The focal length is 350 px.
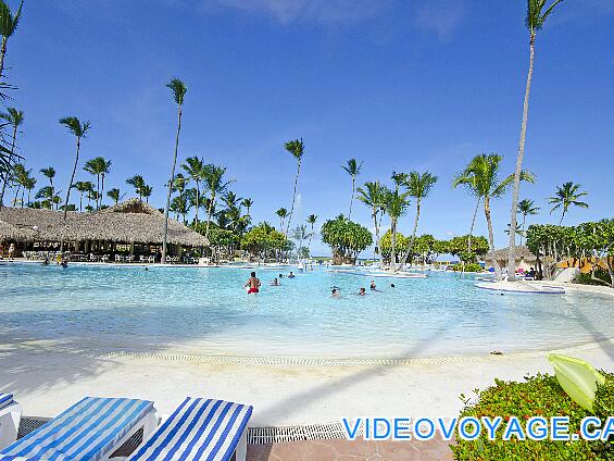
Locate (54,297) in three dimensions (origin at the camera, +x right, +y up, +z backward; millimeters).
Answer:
(-9303, -2467, -12955)

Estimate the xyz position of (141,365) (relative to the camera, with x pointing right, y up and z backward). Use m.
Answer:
(-2.34, -1.92, -4.98)

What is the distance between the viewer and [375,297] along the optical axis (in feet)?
56.7

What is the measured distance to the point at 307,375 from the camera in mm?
4809

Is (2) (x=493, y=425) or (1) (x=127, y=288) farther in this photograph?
(1) (x=127, y=288)

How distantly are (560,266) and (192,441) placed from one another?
154ft

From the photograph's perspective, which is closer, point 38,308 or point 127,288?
point 38,308

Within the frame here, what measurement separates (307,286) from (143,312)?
1208cm

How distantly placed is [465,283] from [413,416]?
27646mm

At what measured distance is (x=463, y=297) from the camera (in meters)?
18.1

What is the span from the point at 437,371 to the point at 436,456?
2373 mm

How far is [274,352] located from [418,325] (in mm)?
5040

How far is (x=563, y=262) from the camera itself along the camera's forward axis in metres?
40.6

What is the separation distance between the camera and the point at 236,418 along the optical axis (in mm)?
2775

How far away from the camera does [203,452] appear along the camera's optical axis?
233 cm

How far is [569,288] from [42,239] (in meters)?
45.7

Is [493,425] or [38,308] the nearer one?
[493,425]

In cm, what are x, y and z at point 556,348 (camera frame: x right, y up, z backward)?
(508, -239, -714)

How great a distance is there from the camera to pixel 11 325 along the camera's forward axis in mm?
7850

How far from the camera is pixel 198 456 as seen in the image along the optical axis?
229cm

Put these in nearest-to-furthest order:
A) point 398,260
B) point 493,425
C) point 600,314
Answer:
point 493,425
point 600,314
point 398,260

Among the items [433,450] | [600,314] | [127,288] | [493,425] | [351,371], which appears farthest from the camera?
[127,288]

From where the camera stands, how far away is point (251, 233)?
182 feet
